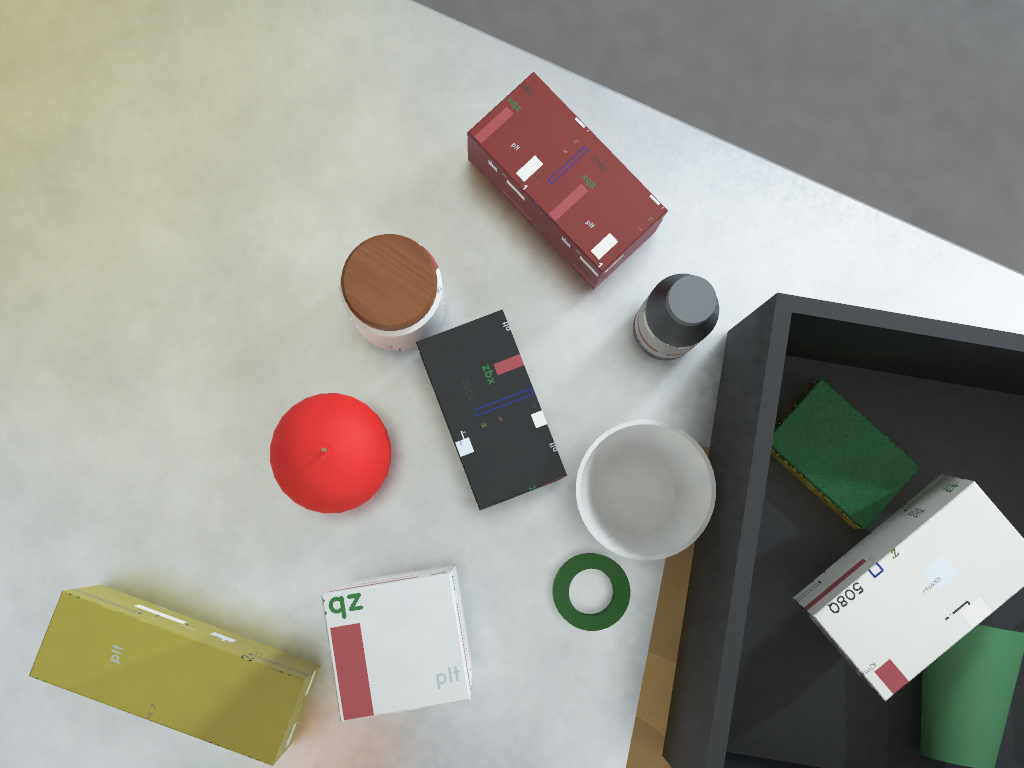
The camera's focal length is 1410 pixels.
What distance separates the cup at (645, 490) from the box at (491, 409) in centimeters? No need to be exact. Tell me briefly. The distance is about 14 centimetres.
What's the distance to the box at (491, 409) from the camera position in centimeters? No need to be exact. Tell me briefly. Estimated at 92 centimetres.
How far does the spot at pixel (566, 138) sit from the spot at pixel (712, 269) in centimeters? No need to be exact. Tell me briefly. It comes to 15 centimetres.
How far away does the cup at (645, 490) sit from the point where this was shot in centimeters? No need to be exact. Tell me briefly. About 99 centimetres.
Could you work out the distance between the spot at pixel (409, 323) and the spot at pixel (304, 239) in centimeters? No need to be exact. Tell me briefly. Best guess: 15 centimetres.
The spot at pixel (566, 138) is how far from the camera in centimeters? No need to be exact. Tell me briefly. About 95 centimetres.
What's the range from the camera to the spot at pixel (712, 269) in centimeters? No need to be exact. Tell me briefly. Depth: 101 centimetres.
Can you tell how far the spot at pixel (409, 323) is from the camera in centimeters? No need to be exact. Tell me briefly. About 90 centimetres from the camera.
